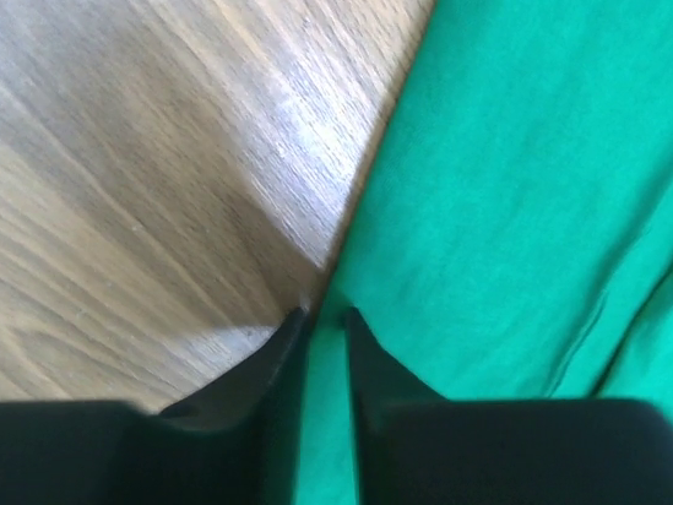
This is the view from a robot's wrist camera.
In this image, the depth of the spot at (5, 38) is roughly 10 centimetres.
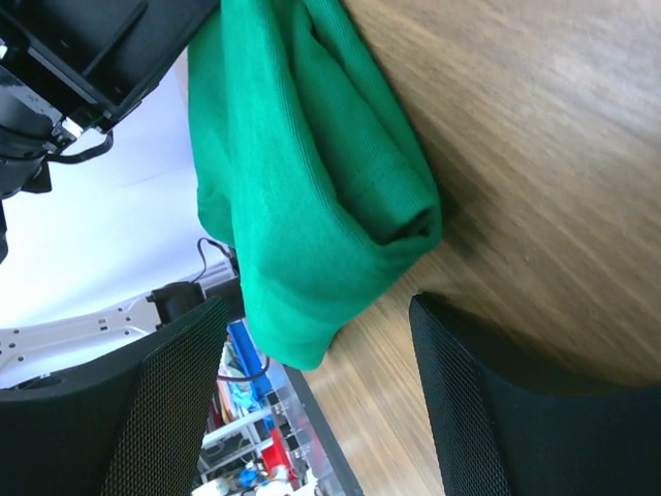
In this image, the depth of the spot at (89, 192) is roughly 68 centimetres.
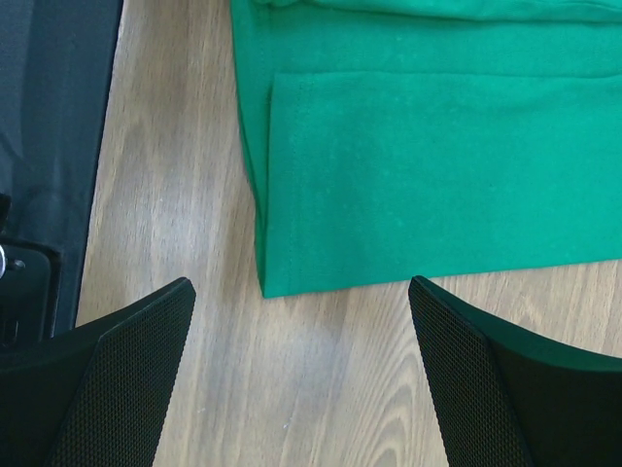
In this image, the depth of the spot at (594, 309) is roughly 23 centimetres.
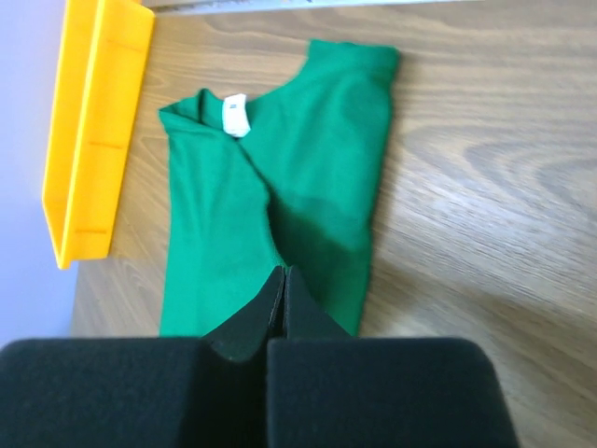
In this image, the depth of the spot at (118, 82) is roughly 44 centimetres.
